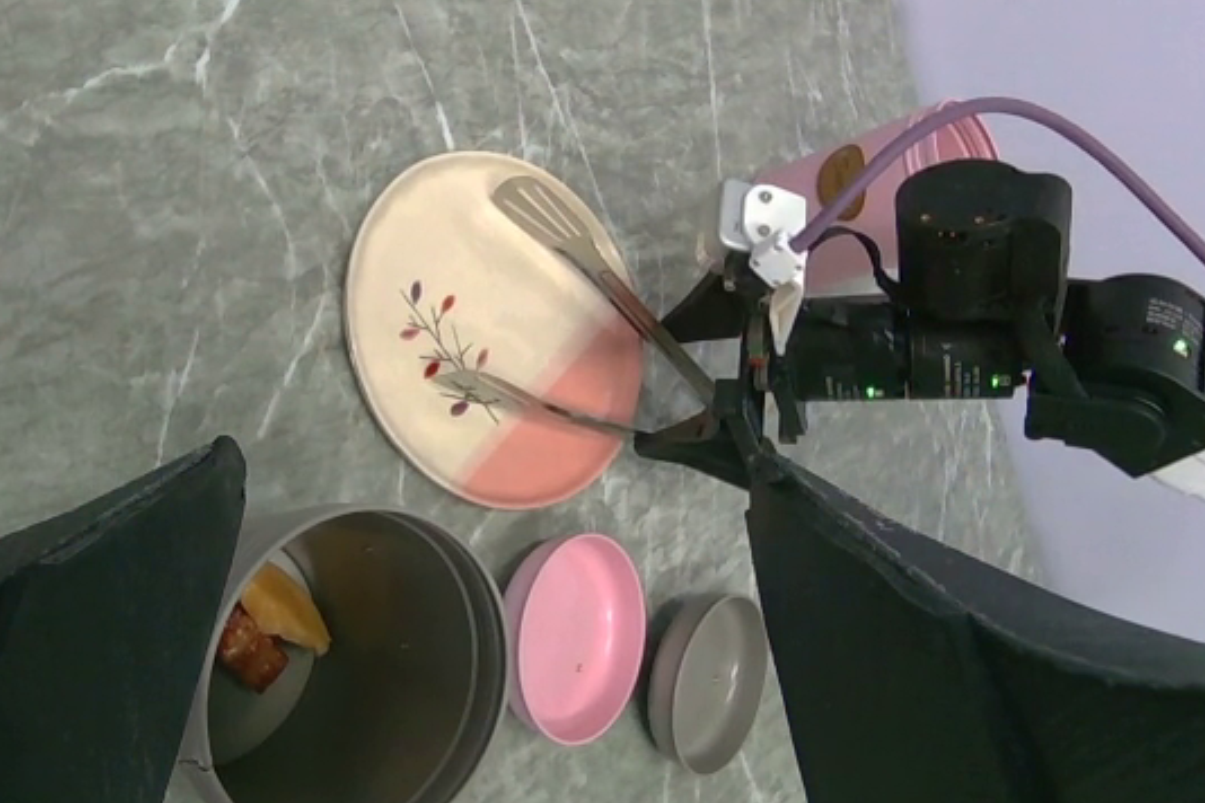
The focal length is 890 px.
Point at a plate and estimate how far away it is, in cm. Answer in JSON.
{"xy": [452, 289], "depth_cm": 49.7}
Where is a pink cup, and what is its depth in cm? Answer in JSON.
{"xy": [838, 269], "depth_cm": 67.2}
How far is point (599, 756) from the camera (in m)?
0.51
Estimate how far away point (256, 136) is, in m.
0.45
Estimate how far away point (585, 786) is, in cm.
50.2
